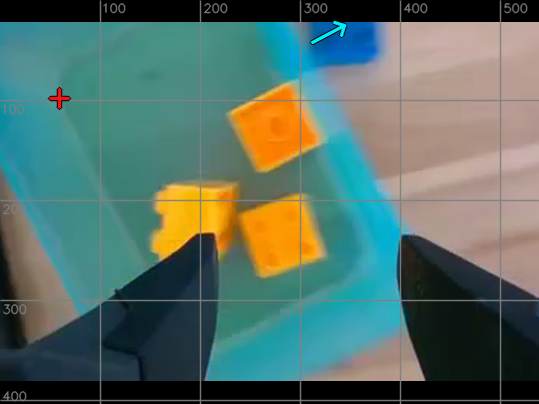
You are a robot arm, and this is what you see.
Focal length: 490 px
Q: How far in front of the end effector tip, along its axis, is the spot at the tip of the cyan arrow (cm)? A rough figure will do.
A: 14 centimeters
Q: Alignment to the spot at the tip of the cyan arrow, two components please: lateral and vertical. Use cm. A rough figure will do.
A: right: 3 centimeters and up: 4 centimeters
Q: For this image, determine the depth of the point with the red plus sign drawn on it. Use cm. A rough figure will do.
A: 25 centimeters
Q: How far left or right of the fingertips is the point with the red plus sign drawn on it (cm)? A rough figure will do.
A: left: 11 centimeters
